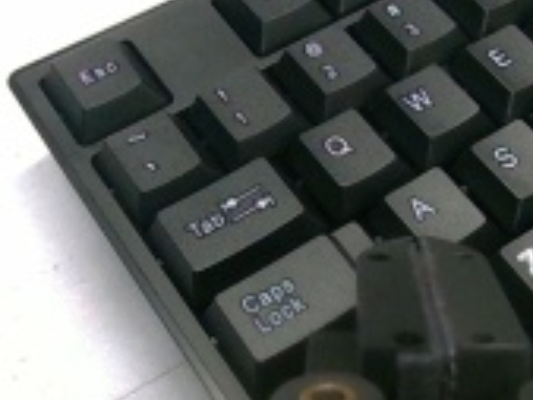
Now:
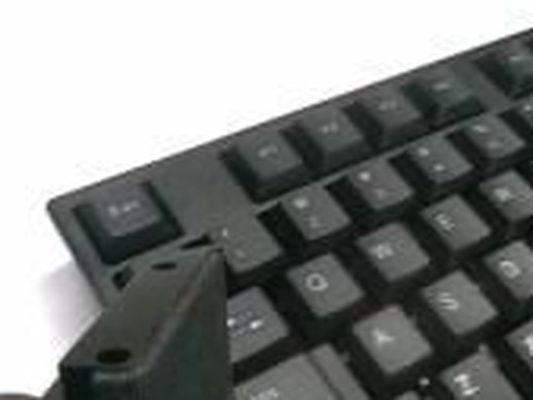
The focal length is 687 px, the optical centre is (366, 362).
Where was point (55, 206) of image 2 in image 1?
[17, 80]
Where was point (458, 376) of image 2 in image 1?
[523, 251]
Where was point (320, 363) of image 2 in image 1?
[345, 246]
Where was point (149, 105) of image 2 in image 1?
out of view
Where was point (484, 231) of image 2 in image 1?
out of view
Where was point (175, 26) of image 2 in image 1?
out of view
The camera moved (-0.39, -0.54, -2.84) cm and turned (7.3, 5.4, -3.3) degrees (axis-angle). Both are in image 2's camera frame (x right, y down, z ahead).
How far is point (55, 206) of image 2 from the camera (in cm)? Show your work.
Same point in image 1: (17, 80)
Lens distortion: small
Without the rotation = (17, 80) rotated by (-7.3, -5.4, 3.3) degrees = (-35, 145)
Disparity in x = -35 - 55 = -90 px
Pixels from centre = -35 - 366 = -401 px
Depth = (focal length * move right - pixels from centre * move ahead) / disparity = (687 * (-0.39) - (-401) * (-2.84)) / (-90) = (-267.93 - 1138.84) / (-90) = -1406.77 / (-90) = 15.6 cm
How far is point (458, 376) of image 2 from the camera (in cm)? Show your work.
Same point in image 1: (523, 251)
Lens distortion: small
Without the rotation = (523, 251) rotated by (-7.3, -5.4, 3.3) degrees = (458, 348)
Disparity in y = 348 - 376 = -28 px
Pixels from centre = 348 - 362 = -14 px
Depth = (focal length * move down - pixels from centre * move ahead) / disparity = (687 * (-0.54) - (-14) * (-2.84)) / (-28) = (-370.98 - 39.76) / (-28) = -410.74 / (-28) = 14.7 cm
